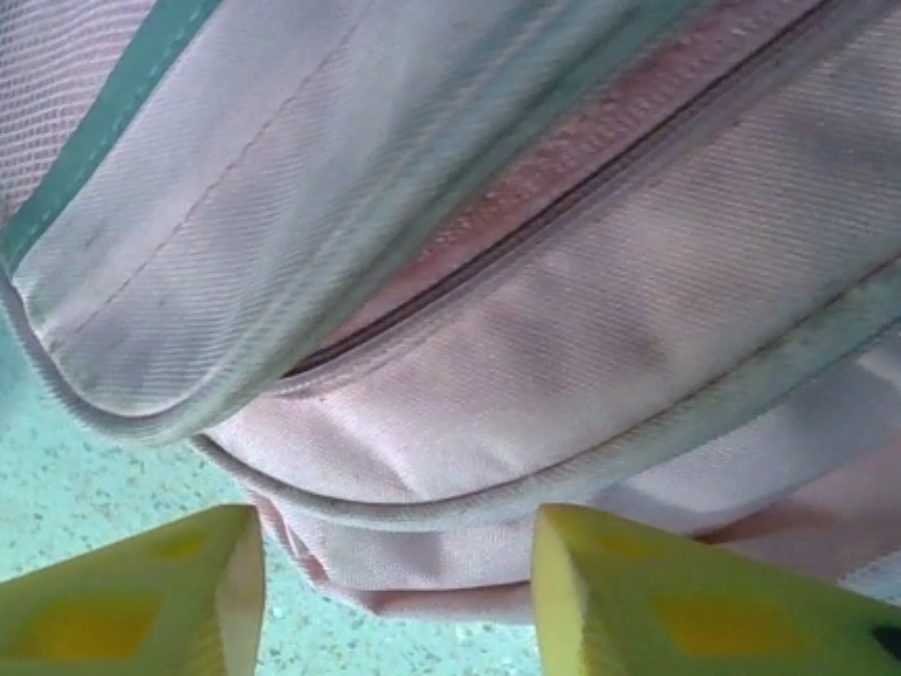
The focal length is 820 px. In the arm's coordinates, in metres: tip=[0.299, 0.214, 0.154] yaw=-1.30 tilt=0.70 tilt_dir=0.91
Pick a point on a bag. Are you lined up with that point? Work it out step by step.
Bag: pixel (582, 261)
Spot straight below the gripper: (514, 477)
Offset right in the picture ≈ 0.014 m
Offset up in the picture ≈ 0.035 m
Picture right, in the arm's axes = (cos(yaw), sin(yaw)) = (cos(-1.30), sin(-1.30)) = (0.267, -0.964)
Picture up, in the arm's axes = (-sin(yaw), cos(yaw)) = (0.964, 0.267)
Move = offset right × picture right + offset up × picture up = 0.014 × (0.267, -0.964) + 0.035 × (0.964, 0.267) = (0.037, -0.004) m
Target = tip + move = (0.299, 0.214) + (0.037, -0.004) = (0.336, 0.210) m
Distance to move = √(0.037² + (-0.004)²) = 0.037 m
Lined up (within 0.02 m)? 0.037 ≥ 0.02, so no
